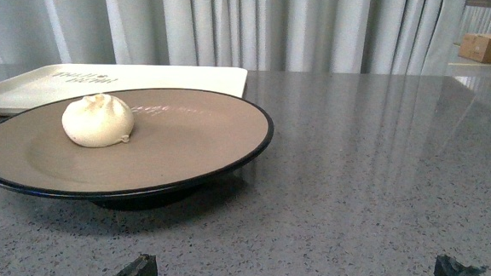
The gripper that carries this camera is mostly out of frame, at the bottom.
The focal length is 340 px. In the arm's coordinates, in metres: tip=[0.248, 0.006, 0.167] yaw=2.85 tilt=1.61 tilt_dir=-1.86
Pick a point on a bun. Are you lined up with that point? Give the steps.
Bun: at (97, 121)
Going straight down, the gripper lands: below the image
Error right in the image ≈ -0.145 m
Error up in the image ≈ 0.195 m
Image right, in the arm's axes = (cos(yaw), sin(yaw)) = (cos(2.85), sin(2.85)) = (-0.958, 0.287)
Image up, in the arm's axes = (-sin(yaw), cos(yaw)) = (-0.287, -0.958)
Move = error right · image right + error up · image up = -0.145 · (-0.958, 0.287) + 0.195 · (-0.287, -0.958) = (0.083, -0.228) m
Target = tip + move = (0.248, 0.006) + (0.083, -0.228) = (0.331, -0.222) m
Length of the move = √(0.083² + (-0.228)²) = 0.243 m
Lined up (within 0.02 m)? 0.243 ≥ 0.02, so no
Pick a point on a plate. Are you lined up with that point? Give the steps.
Plate: at (202, 151)
Going straight down, the gripper lands: below the image
Error right in the image ≈ -0.061 m
Error up in the image ≈ 0.197 m
Image right, in the arm's axes = (cos(yaw), sin(yaw)) = (cos(2.85), sin(2.85)) = (-0.958, 0.287)
Image up, in the arm's axes = (-sin(yaw), cos(yaw)) = (-0.287, -0.958)
Move = error right · image right + error up · image up = -0.061 · (-0.958, 0.287) + 0.197 · (-0.287, -0.958) = (0.002, -0.206) m
Target = tip + move = (0.248, 0.006) + (0.002, -0.206) = (0.250, -0.200) m
Length of the move = √(0.002² + (-0.206)²) = 0.206 m
Lined up (within 0.02 m)? 0.206 ≥ 0.02, so no
